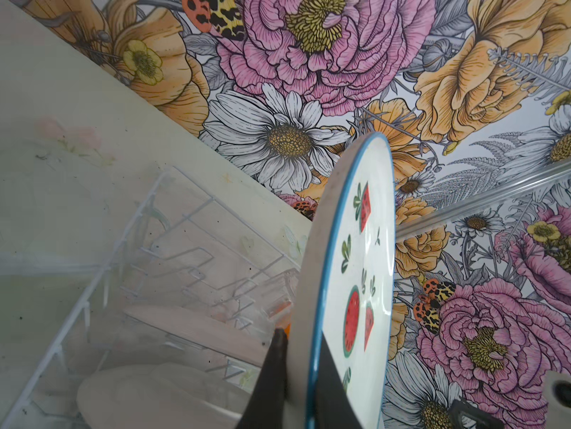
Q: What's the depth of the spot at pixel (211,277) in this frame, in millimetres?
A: 400
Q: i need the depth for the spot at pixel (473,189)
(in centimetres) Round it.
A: 72
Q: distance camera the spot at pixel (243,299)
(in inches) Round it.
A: 17
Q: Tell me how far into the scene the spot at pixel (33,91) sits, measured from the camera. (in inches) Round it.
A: 12
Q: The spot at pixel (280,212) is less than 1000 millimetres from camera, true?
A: Yes
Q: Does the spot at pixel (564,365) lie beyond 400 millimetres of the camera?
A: Yes
